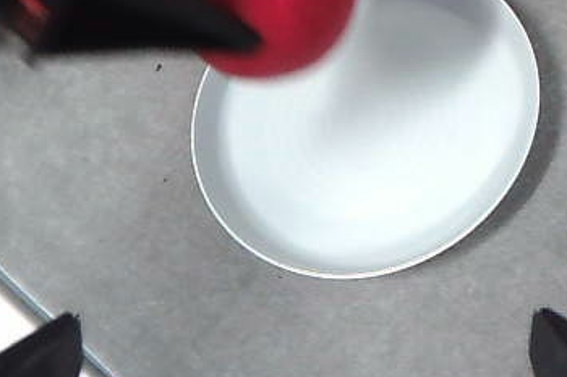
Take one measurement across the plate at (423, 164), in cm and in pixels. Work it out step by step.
True size ≈ 18.3 cm
Opposite edges: (229, 232), (517, 19)
Apparent size = √((517 − 229)² + (232 − 19)²) = 358 px
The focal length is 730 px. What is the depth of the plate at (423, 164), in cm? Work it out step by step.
Depth = focal length × true size ÷ apparent size = 730 × 18.3 ÷ 358 = 37.3 cm
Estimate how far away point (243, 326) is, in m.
0.373
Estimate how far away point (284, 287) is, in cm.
37.4
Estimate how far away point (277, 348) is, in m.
0.363
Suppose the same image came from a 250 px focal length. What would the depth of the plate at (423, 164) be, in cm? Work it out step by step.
Depth = focal length × true size ÷ apparent size = 250 × 18.3 ÷ 358 = 12.8 cm
